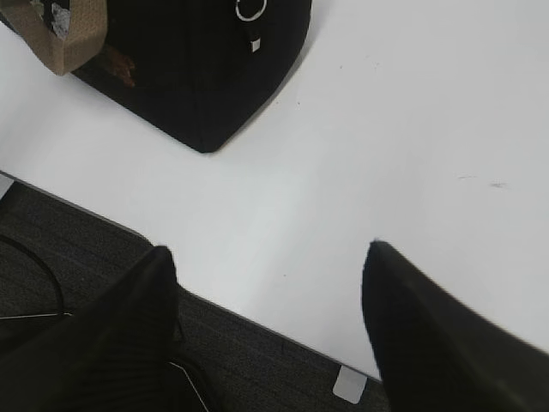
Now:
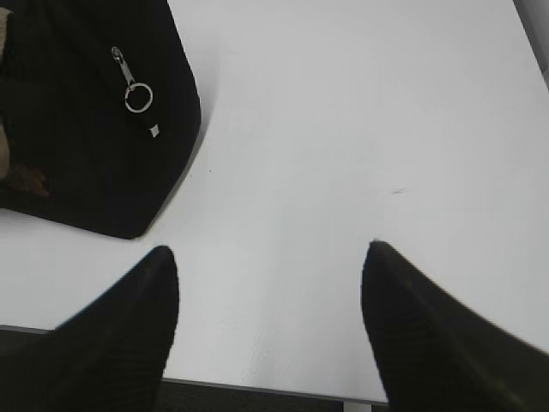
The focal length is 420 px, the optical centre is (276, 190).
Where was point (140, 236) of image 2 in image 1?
[212, 152]
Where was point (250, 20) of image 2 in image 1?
out of view
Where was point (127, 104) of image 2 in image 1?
[237, 8]
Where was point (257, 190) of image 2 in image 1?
[342, 138]
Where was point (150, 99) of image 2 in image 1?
[262, 9]
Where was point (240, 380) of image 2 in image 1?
[275, 324]
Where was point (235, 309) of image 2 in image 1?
[287, 254]
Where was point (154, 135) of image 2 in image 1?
[254, 49]
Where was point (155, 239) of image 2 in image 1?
[224, 160]
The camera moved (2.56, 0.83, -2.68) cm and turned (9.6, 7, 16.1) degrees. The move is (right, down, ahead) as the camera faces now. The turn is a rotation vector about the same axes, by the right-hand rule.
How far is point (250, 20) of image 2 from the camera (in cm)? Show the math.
Match in image 1: out of view, so can't triangulate
Depth ≈ 57.1 cm
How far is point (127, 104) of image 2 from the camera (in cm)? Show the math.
Match in image 1: (237, 8)
Lens distortion: small
Without the rotation = (237, 8) rotated by (-9.6, -7, -16.1) degrees = (150, 107)
Shift in x = 150 - 127 = 23 px
Pixels from centre = 150 - 276 = -126 px
Depth = (focal length · move right - pixels from centre · move ahead) / shift = (420 · 2.56 - (-126) · (-2.68)) / 23 = (1075.2 - 337.68) / 23 = 737.52 / 23 = 32.1 cm
